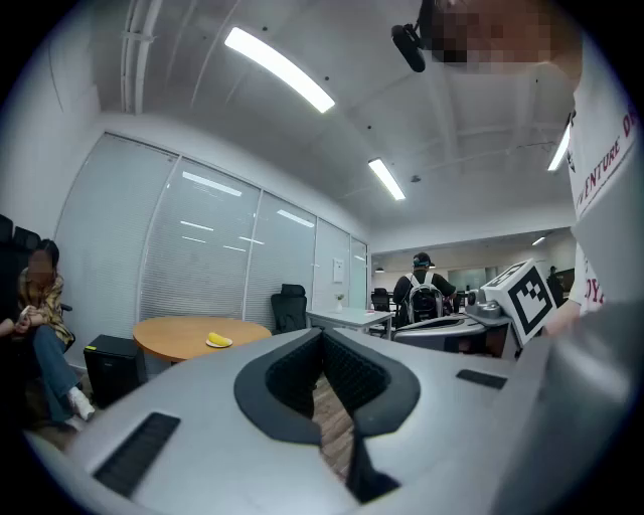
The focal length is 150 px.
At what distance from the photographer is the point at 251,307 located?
1.638 meters

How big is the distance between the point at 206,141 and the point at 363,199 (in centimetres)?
353.9

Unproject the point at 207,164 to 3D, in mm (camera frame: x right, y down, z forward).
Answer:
(-1336, -1062, 1356)

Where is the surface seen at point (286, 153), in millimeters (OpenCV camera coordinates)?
(-632, -1775, 2302)

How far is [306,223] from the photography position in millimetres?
2475

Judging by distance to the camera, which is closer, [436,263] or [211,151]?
[211,151]

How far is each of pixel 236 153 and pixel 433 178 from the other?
12.541ft

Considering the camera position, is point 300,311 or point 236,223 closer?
point 236,223

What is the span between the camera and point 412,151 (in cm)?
230.8

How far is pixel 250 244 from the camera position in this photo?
68.14 inches

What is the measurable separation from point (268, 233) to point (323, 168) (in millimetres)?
2059

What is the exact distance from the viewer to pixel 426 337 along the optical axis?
0.136 meters

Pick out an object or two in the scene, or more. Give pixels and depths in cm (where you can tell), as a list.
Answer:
- backpack (422, 293)
- corn cob (217, 340): 69.5 cm

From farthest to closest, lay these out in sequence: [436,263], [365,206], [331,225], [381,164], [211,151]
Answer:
[436,263], [365,206], [331,225], [381,164], [211,151]

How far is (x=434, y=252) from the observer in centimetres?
574.9

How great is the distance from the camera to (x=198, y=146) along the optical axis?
4.151 feet

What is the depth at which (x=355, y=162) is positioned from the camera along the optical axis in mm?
2794

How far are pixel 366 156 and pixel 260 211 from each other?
2.301 meters
